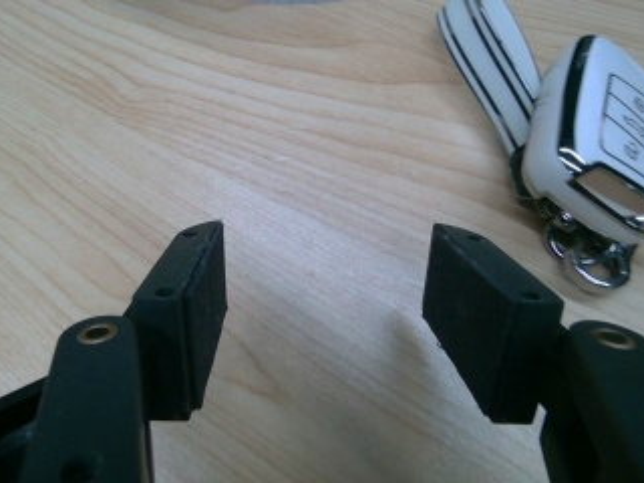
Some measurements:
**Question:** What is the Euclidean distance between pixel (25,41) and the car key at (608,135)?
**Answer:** 0.215 m

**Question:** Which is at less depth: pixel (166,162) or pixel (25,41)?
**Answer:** pixel (166,162)

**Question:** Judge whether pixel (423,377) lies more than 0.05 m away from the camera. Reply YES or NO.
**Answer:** YES

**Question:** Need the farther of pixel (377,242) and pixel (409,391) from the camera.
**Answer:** pixel (377,242)

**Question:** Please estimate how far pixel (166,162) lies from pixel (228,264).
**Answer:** 0.046 m

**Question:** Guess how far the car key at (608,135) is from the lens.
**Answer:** 0.112 m

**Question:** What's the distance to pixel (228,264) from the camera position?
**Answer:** 0.127 m

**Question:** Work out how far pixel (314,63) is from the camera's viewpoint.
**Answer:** 0.170 m

